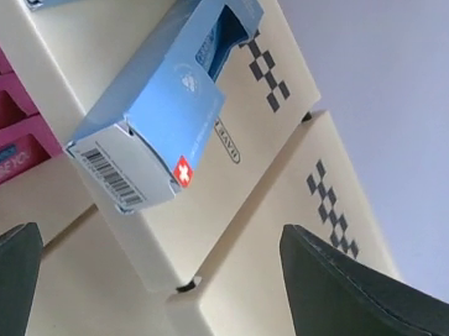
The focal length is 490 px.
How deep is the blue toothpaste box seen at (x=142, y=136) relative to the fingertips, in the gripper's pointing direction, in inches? Something like 1.3 inches.
